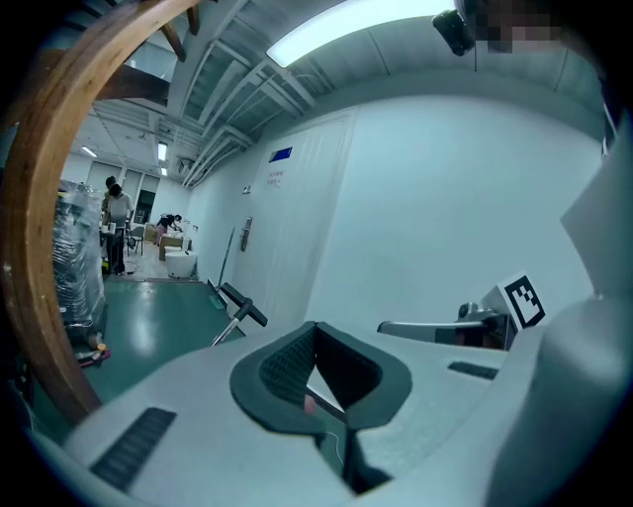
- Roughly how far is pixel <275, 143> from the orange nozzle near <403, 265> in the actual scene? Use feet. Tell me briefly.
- I can't tell, because I don't see any orange nozzle.
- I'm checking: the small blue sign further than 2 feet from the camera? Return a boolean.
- true
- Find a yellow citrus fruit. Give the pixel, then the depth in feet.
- I can't tell, because I don't see any yellow citrus fruit.
